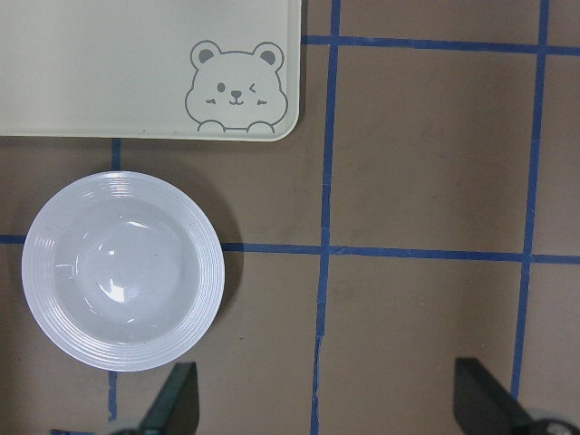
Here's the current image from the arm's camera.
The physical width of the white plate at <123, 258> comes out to 221 mm.
